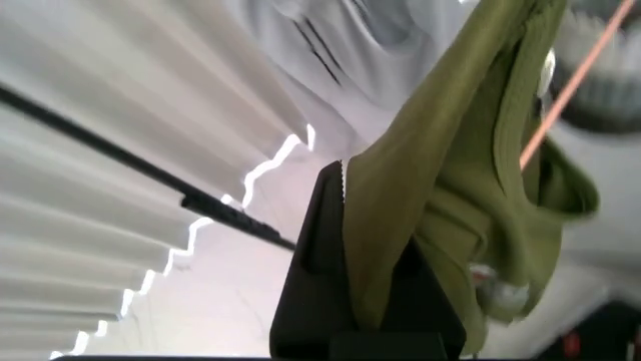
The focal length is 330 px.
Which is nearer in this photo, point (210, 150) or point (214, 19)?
point (214, 19)

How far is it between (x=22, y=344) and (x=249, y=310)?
44.21 inches

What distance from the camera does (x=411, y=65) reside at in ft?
1.478

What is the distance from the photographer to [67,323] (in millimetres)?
1486

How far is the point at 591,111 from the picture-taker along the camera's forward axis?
2.827ft

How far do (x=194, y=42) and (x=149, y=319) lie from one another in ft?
4.152

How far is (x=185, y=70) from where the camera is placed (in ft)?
3.642

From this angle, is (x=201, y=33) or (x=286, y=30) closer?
(x=286, y=30)

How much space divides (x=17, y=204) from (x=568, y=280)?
5.265 feet

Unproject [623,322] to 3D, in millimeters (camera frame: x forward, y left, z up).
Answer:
(606, -578, -265)

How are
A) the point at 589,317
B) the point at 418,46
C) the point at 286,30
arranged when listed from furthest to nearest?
the point at 589,317
the point at 286,30
the point at 418,46

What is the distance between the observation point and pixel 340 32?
0.433m

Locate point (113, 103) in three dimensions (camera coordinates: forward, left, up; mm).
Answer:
(1061, 683, 262)

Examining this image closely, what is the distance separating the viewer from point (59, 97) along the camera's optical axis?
96.5 centimetres

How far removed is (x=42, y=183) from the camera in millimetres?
1091

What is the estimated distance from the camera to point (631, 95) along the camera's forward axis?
74.8 cm

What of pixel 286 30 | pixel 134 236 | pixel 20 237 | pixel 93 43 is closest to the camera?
pixel 286 30

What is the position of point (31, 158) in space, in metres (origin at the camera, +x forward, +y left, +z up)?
(1.033, 0.937, 0.078)

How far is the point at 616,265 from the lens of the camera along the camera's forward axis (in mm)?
650

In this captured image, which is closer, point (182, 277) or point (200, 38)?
point (200, 38)

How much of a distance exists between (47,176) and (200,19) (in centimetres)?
75.1

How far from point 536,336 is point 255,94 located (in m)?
1.163

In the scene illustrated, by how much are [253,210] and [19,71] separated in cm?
93.9
